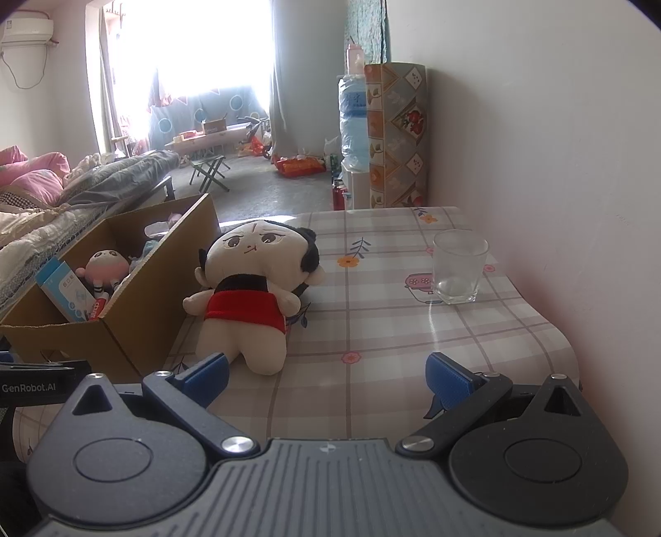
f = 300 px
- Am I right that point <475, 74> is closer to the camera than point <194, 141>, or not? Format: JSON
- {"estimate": true}
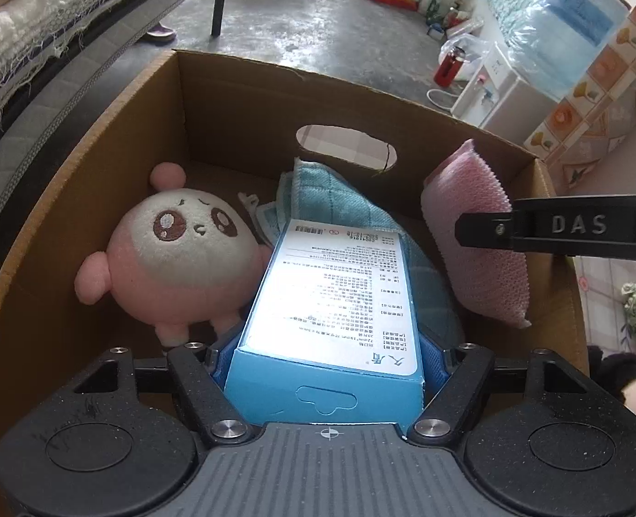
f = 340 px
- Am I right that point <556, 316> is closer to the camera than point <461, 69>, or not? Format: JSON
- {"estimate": true}
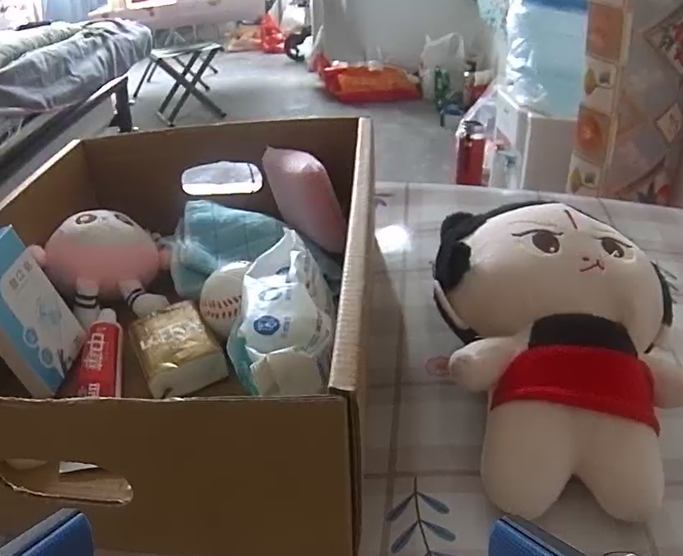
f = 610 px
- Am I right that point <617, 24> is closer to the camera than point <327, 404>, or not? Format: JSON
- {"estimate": false}
